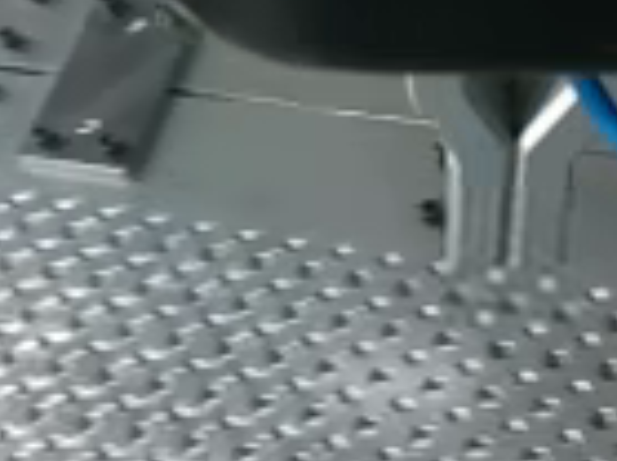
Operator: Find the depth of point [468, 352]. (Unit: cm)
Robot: Depth: 49.3 cm.
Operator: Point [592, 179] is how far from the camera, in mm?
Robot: About 531 mm.
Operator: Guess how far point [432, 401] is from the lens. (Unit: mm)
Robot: 484 mm or so.
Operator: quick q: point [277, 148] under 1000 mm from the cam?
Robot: Yes
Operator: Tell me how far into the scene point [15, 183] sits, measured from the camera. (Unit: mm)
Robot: Its depth is about 574 mm.
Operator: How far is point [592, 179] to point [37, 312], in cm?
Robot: It's about 22.4 cm.
